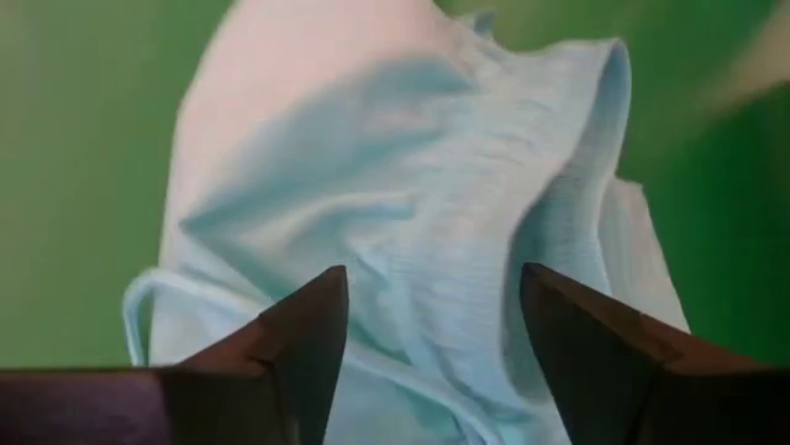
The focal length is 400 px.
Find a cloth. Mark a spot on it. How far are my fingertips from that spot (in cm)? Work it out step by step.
Where the fingertips would meet: at (431, 291), depth ≈ 10.9 cm
Cloth: at (347, 165), depth ≈ 20.0 cm
Forward = object depth - fingertip depth = 20.0 - 10.9 = 9.1 cm
Right of the fingertips ≈ -3.3 cm
Down from the fingertips ≈ -4.7 cm
Total distance = √(forward² + right² + down²) = √(9.1² + (-3.3)² + (-4.7)²) = 10.8 cm
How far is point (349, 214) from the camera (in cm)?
18.9
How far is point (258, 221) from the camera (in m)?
0.188
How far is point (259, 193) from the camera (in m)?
0.188
